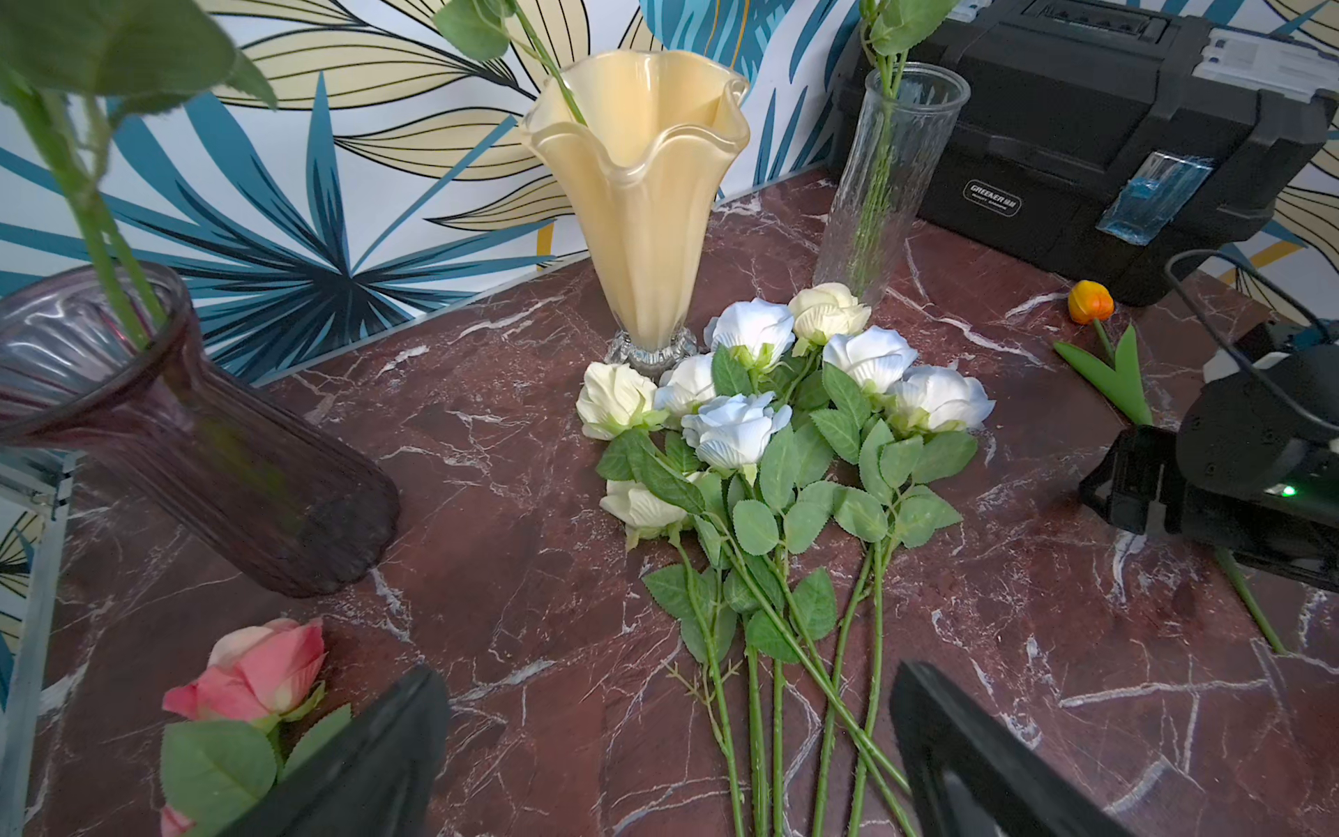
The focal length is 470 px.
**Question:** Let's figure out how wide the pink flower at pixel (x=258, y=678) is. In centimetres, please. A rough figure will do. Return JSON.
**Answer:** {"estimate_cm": 5}

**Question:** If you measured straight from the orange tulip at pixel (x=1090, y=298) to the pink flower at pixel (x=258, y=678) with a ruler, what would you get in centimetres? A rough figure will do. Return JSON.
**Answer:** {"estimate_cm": 76}

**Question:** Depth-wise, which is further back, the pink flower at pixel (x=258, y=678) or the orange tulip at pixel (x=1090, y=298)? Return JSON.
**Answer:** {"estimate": "orange tulip"}

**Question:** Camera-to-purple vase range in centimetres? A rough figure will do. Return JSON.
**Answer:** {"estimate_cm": 29}

